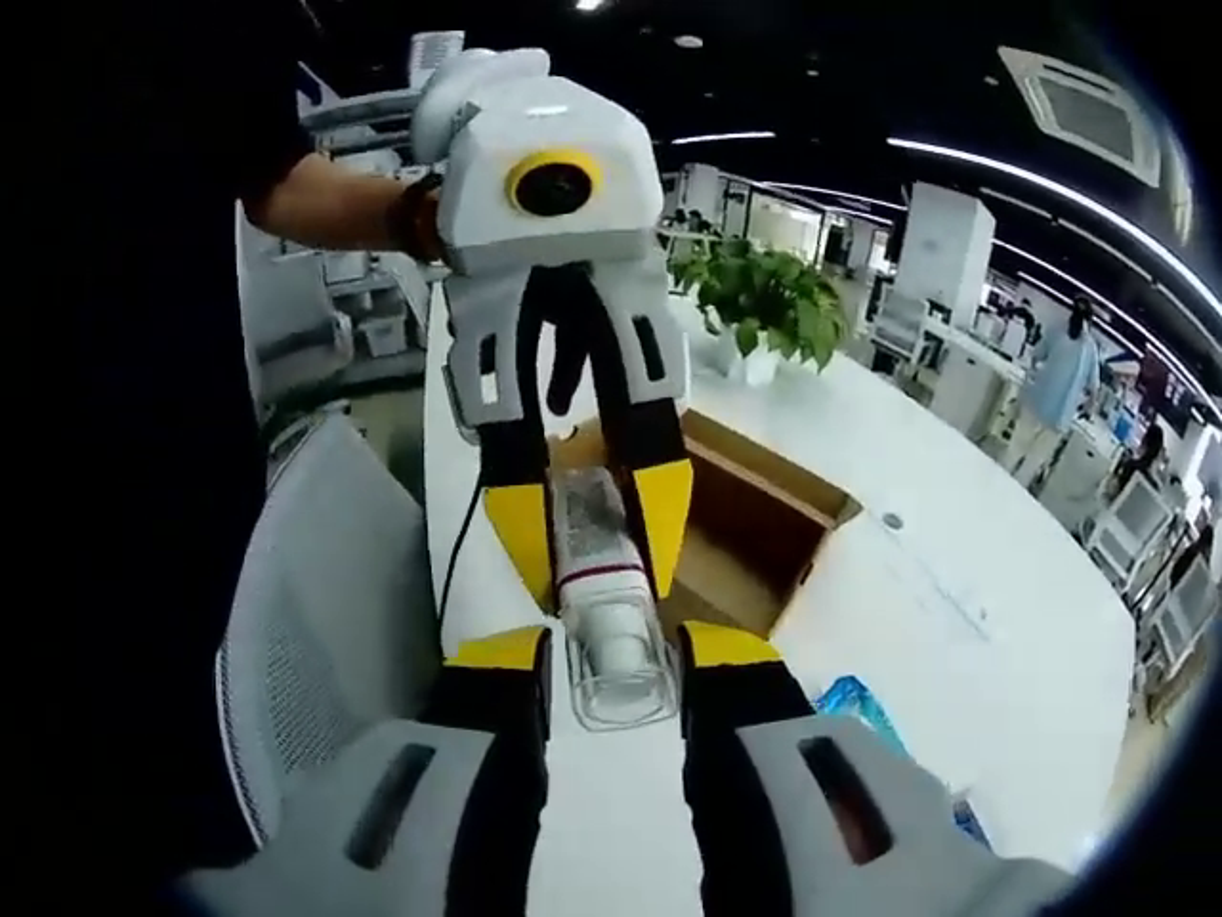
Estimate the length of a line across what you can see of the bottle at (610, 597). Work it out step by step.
Physical size ~ 2.6 cm
Opposite edges: (560, 605), (651, 591)
Apparent size = sqrt((651 - 560)**2 + (605 - 591)**2) = 92 px
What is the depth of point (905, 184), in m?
3.53
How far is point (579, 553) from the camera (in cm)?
12.5
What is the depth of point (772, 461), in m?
0.52
